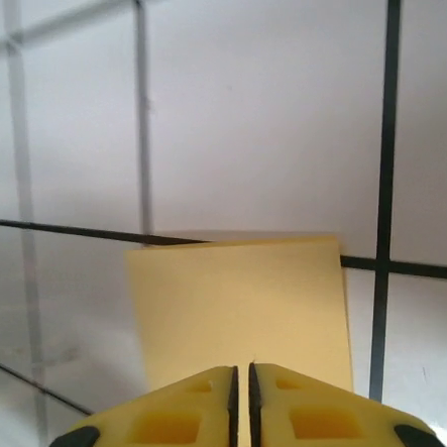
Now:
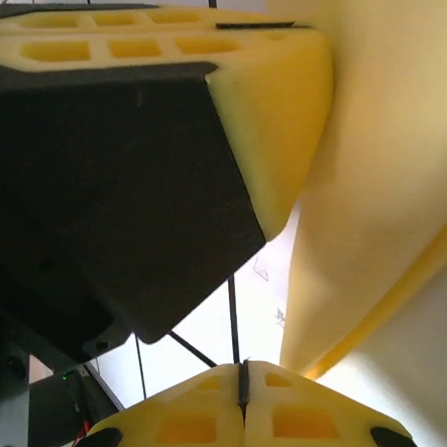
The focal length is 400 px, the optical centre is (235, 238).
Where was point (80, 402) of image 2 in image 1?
out of view
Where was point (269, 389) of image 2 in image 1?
on the gripper
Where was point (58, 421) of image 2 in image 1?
out of view
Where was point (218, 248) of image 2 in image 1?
out of view
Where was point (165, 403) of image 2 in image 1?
on the gripper
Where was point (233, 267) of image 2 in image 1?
moved
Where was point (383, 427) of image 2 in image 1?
on the gripper
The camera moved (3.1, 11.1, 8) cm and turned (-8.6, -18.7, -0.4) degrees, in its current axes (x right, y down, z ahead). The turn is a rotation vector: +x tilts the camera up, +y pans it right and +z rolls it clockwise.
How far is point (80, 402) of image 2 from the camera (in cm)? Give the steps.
Match in image 1: out of view, so can't triangulate
Depth by eye ≈ 34.8 cm
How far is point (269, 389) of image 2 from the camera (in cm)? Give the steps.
Match in image 1: it moves with the camera, so can't triangulate
Depth by eye ≈ 7.6 cm
